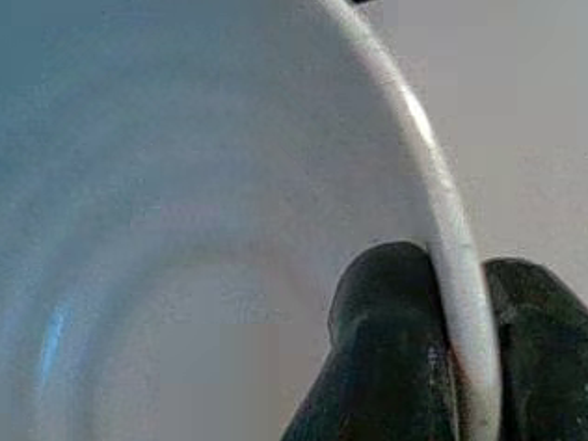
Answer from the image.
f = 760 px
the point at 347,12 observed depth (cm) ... 8.1
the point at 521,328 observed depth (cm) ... 6.8
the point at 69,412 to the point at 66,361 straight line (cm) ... 1.0
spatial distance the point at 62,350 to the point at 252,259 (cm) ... 4.6
